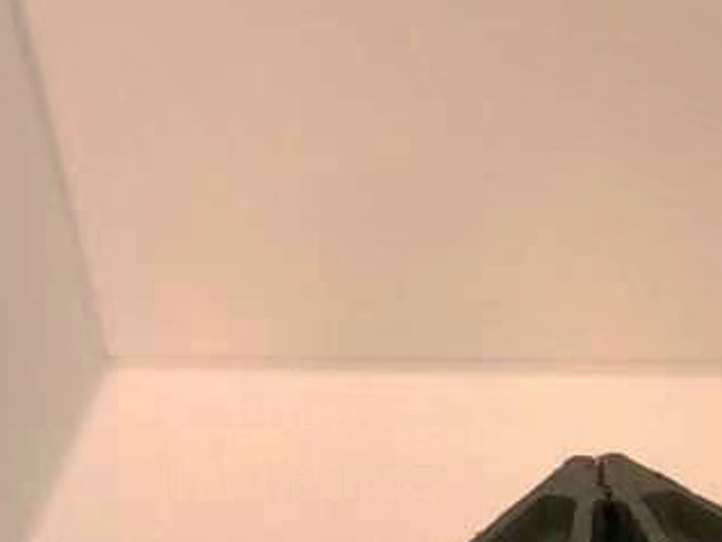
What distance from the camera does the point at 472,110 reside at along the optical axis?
0.580 meters

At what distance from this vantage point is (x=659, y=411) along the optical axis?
0.620 m

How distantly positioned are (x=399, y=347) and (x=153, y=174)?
195 mm

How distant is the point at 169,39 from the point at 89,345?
223mm

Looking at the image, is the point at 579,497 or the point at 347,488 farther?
the point at 347,488

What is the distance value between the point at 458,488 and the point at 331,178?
204mm

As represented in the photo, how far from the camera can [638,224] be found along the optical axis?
0.606m

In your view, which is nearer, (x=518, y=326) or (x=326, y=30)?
(x=326, y=30)

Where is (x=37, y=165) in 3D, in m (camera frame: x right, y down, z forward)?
(-0.187, -0.061, 0.628)

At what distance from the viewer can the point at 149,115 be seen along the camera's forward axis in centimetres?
61.4

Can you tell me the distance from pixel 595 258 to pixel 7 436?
36.6 centimetres

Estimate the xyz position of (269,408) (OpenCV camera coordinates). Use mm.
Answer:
(-57, 91, 662)

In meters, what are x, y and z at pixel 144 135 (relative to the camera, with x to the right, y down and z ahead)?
(-0.125, -0.080, 0.623)

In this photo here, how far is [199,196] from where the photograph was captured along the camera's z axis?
641 mm

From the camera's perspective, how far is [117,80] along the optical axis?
1.982 ft

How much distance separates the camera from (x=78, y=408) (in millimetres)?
676

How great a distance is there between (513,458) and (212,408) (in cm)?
20.1

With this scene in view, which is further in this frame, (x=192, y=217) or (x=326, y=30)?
(x=192, y=217)

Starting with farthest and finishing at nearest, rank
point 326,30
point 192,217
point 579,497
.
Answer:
1. point 192,217
2. point 326,30
3. point 579,497

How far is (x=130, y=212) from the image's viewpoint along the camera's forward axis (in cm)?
65.6

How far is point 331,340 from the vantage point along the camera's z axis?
2.279 feet

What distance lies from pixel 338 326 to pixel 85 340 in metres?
0.164

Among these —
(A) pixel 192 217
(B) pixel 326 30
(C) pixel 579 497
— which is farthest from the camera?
(A) pixel 192 217
